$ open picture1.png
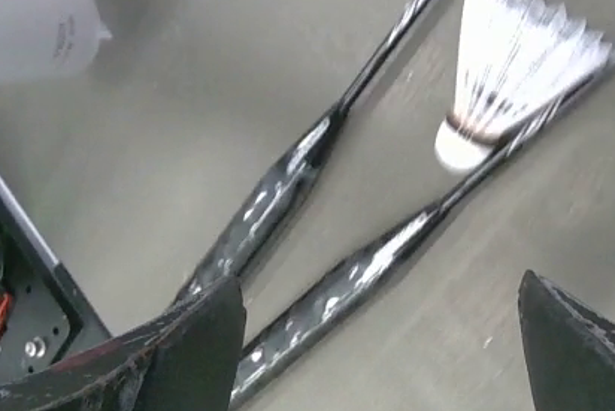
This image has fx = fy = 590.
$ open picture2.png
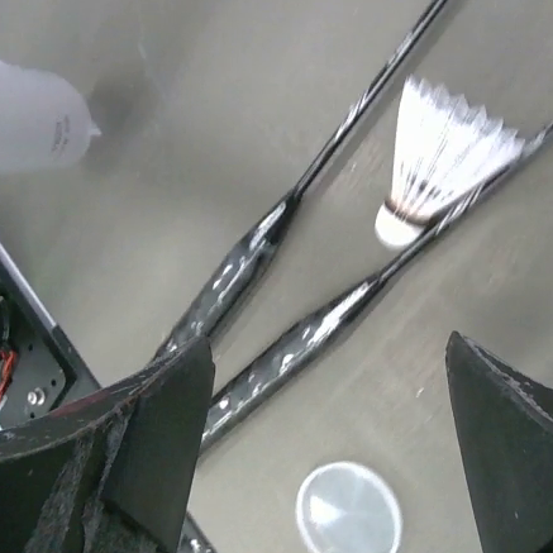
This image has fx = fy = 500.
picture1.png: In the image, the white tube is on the left.
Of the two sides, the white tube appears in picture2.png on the left.
